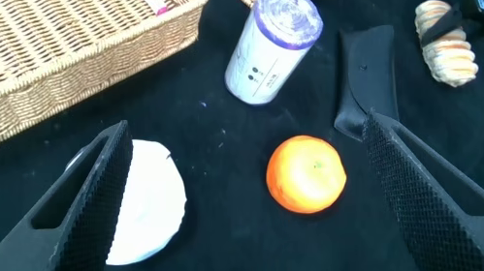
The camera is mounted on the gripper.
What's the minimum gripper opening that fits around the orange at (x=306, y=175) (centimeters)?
7.1 cm, roughly.
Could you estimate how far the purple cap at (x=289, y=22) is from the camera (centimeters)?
Close to 26.5 cm.
